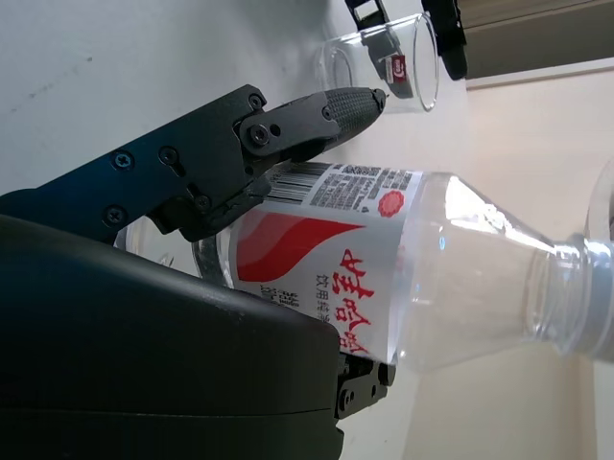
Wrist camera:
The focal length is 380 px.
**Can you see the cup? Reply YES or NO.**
YES.

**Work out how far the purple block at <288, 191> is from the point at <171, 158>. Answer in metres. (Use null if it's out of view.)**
null

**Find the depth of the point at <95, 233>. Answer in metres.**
0.070 m.

